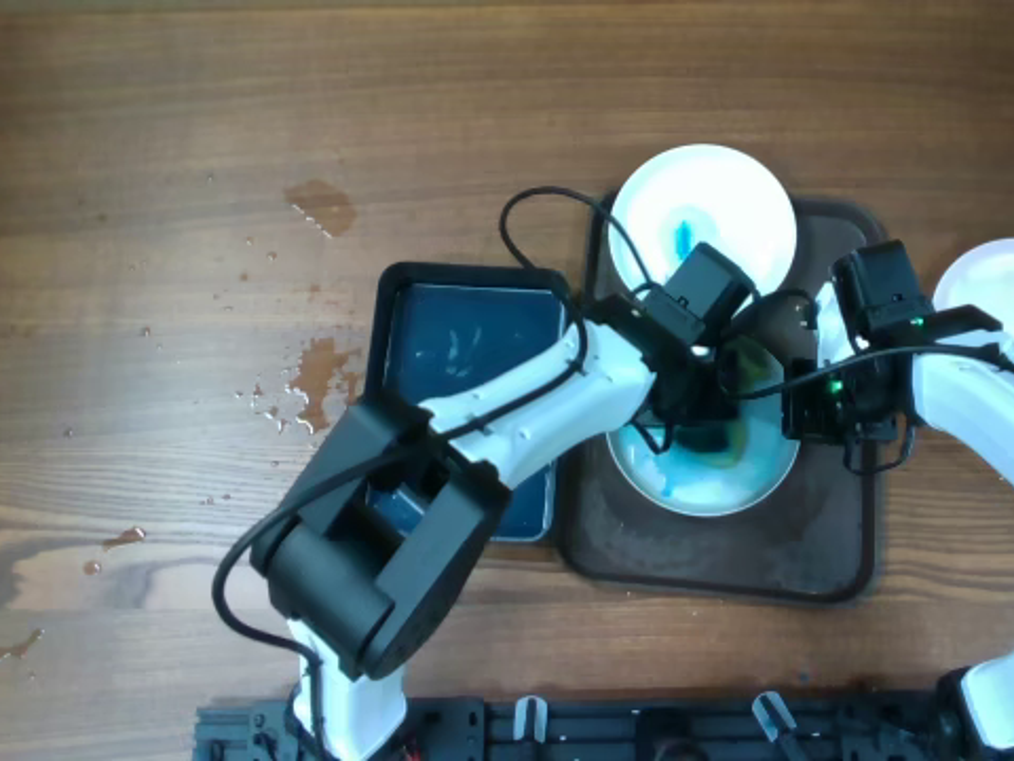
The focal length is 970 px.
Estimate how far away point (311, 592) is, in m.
0.48
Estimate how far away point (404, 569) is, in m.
0.47
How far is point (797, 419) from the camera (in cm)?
80.9
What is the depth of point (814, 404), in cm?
81.8
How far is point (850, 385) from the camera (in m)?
0.77
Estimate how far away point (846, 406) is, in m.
0.78
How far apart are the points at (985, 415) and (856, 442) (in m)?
0.28
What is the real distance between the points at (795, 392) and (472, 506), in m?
0.42
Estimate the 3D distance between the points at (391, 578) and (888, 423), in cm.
50.5
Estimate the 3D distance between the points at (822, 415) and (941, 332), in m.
0.19
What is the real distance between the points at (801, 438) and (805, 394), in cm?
3.8
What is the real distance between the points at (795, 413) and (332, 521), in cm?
44.4
